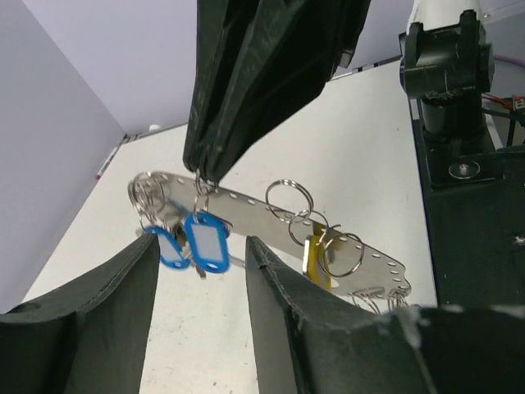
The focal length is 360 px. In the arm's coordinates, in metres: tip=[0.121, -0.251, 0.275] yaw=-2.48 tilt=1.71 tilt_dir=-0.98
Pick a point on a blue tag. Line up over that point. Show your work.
Blue tag: at (206, 231)
Going straight down, the gripper lands: below the picture
Offset right in the picture ≈ -0.007 m
Offset up in the picture ≈ 0.021 m
Picture right, in the arm's axes = (cos(yaw), sin(yaw)) = (cos(-2.48), sin(-2.48)) = (-0.789, -0.614)
Picture up, in the arm's axes = (-sin(yaw), cos(yaw)) = (0.614, -0.789)
Move = offset right × picture right + offset up × picture up = -0.007 × (-0.789, -0.614) + 0.021 × (0.614, -0.789) = (0.018, -0.012) m
New position = tip + move = (0.121, -0.251) + (0.018, -0.012) = (0.139, -0.263) m
Distance to move = √(0.018² + (-0.012)²) = 0.022 m
Already lined up (within 0.02 m)? 0.022 ≥ 0.02, so no
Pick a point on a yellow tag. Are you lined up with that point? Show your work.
Yellow tag: at (312, 266)
Going straight down, the gripper lands: below the picture
Offset right in the picture ≈ 0.036 m
Offset up in the picture ≈ 0.007 m
Picture right, in the arm's axes = (cos(yaw), sin(yaw)) = (cos(-2.48), sin(-2.48)) = (-0.789, -0.614)
Picture up, in the arm's axes = (-sin(yaw), cos(yaw)) = (0.614, -0.789)
Move = offset right × picture right + offset up × picture up = 0.036 × (-0.789, -0.614) + 0.007 × (0.614, -0.789) = (-0.024, -0.028) m
New position = tip + move = (0.121, -0.251) + (-0.024, -0.028) = (0.097, -0.279) m
Distance to move = √((-0.024)² + (-0.028)²) = 0.037 m
Lined up (within 0.02 m)? 0.037 ≥ 0.02, so no
